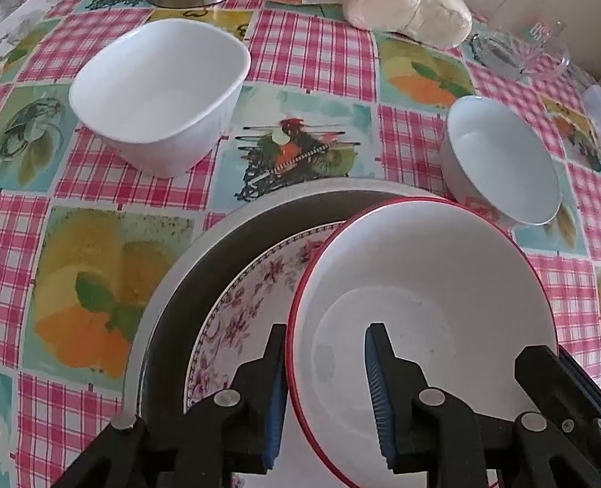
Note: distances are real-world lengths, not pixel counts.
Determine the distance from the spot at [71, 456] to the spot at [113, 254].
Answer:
13.7 centimetres.
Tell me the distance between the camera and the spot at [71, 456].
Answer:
14.6 centimetres.
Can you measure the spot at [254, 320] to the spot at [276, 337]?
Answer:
5.2 centimetres.
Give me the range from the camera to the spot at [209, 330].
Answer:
13.8 centimetres.
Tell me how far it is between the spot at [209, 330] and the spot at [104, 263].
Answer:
10.7 centimetres.
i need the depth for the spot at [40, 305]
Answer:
17.6 centimetres.
